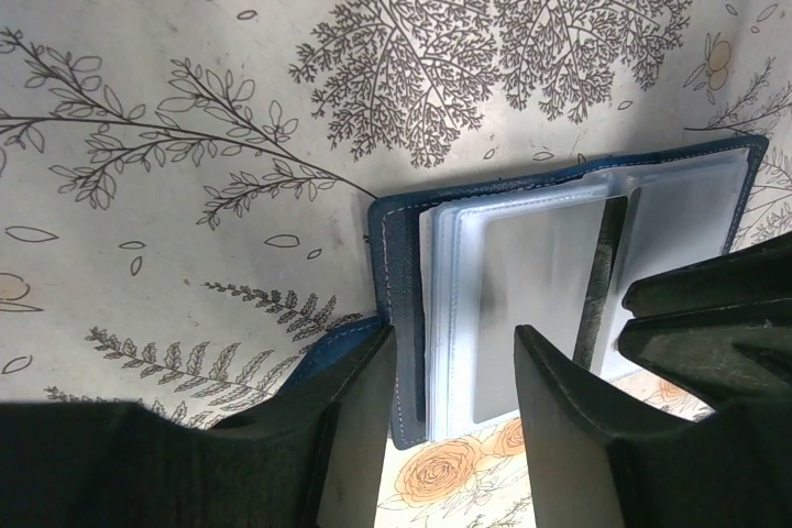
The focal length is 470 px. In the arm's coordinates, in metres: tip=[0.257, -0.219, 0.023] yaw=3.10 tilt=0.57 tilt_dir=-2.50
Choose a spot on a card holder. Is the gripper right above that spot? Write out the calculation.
Card holder: at (394, 211)
Going straight down, the gripper lands at: (455, 326)
Offset right in the image: about -0.015 m
Offset up in the image: about 0.039 m
Image right, in the arm's axes = (cos(yaw), sin(yaw)) = (cos(3.10), sin(3.10)) = (-0.999, 0.042)
Image up, in the arm's axes = (-sin(yaw), cos(yaw)) = (-0.042, -0.999)
Move = offset right * image right + offset up * image up = -0.015 * (-0.999, 0.042) + 0.039 * (-0.042, -0.999) = (0.013, -0.040) m
Target = tip + move = (0.257, -0.219) + (0.013, -0.040) = (0.270, -0.259) m
Length of the move = sqrt(0.013^2 + (-0.040)^2) = 0.042 m
Lined up (within 0.02 m)? 0.042 >= 0.02, so no
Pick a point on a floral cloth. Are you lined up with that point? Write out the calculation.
Floral cloth: at (212, 123)
Going straight down, the gripper lands at: (455, 326)
Offset right in the image: about -0.054 m
Offset up in the image: about 0.066 m
Image right, in the arm's axes = (cos(yaw), sin(yaw)) = (cos(3.10), sin(3.10)) = (-0.999, 0.042)
Image up, in the arm's axes = (-sin(yaw), cos(yaw)) = (-0.042, -0.999)
Move = offset right * image right + offset up * image up = -0.054 * (-0.999, 0.042) + 0.066 * (-0.042, -0.999) = (0.051, -0.068) m
Target = tip + move = (0.257, -0.219) + (0.051, -0.068) = (0.308, -0.287) m
Length of the move = sqrt(0.051^2 + (-0.068)^2) = 0.085 m
Lined up (within 0.02 m)? 0.085 >= 0.02, so no
